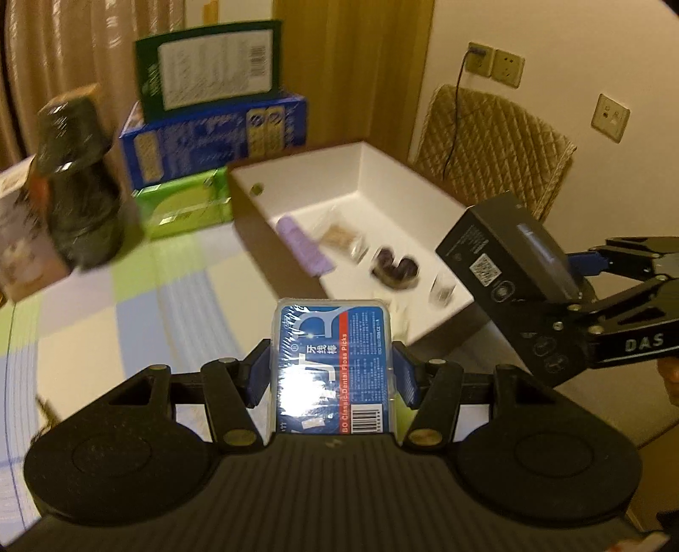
### How much more depth does the quilted chair at [492, 145] have than the green box at [208, 68]? Round it. Use a full sentence.
The depth of the quilted chair at [492, 145] exceeds that of the green box at [208, 68] by 36 cm.

### How much greater is the camera distance to the blue box at [212, 136] than to the blue floss pick case at [333, 365]? Round it. Use a full sentence.
Relative to the camera, the blue box at [212, 136] is deeper than the blue floss pick case at [333, 365] by 27 cm.

### How far is the surface at [116, 214] from where the picture was taken? Round it. Use a full sentence.
From where the picture was taken, the surface at [116, 214] is about 40 cm away.

### I'm trying to tell which is farther from the camera, the open brown cardboard box at [382, 187] or the surface at [168, 126]. Use a full sentence.
Given the open brown cardboard box at [382, 187] and the surface at [168, 126], the farther one from the lens is the open brown cardboard box at [382, 187].

### Which is the more distant of the surface at [137, 390] and the dark wrapped jar at [77, 187]? Use a full sentence.
In this photo, of the surface at [137, 390] and the dark wrapped jar at [77, 187], the more distant one is the dark wrapped jar at [77, 187].

### Report the depth difference of the surface at [414, 283] with respect to the surface at [335, 407]. Round it. Use a full sentence.
The difference in camera distance, the surface at [414, 283] minus the surface at [335, 407], is 31 cm.

